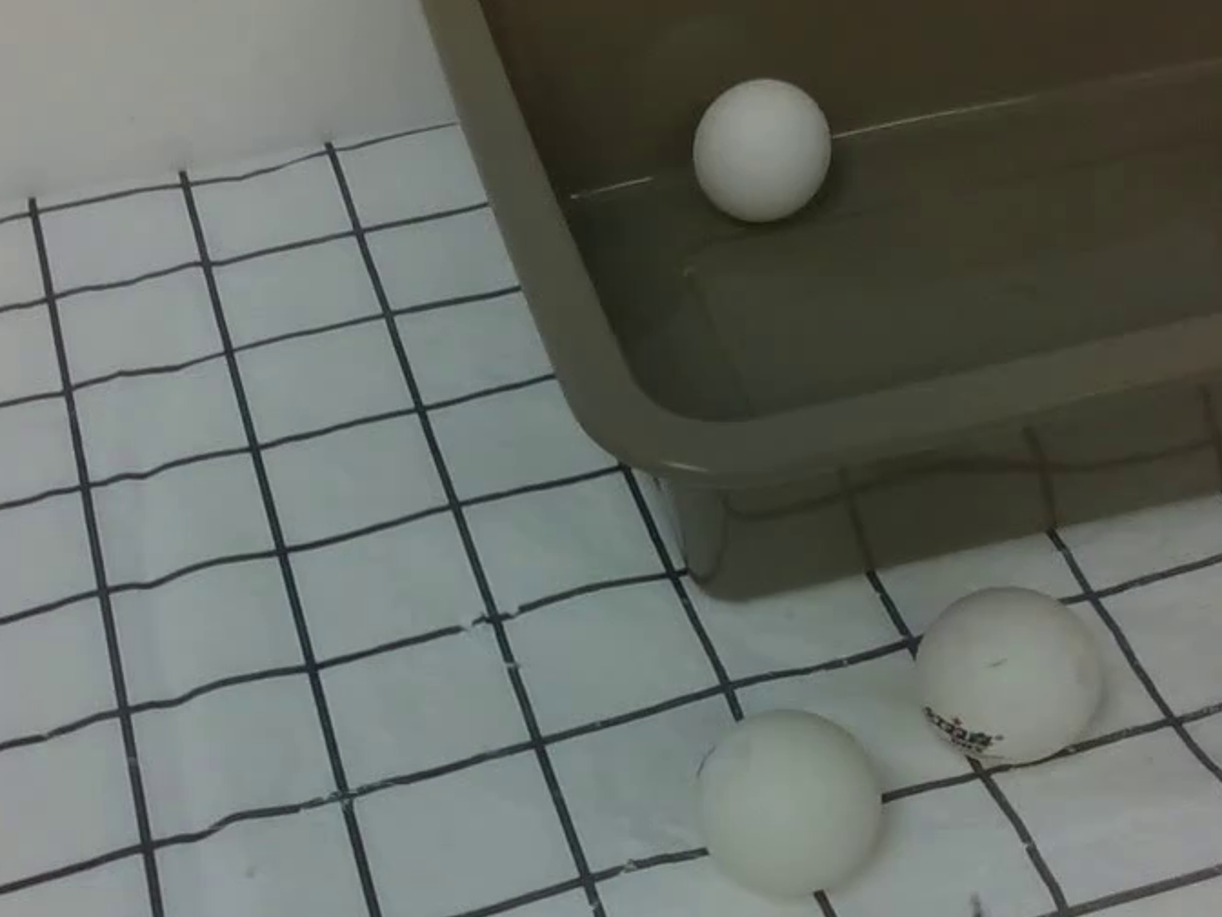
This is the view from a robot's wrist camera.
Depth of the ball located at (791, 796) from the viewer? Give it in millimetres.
Roughly 347 millimetres.

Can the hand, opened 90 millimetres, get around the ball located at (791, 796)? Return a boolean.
True

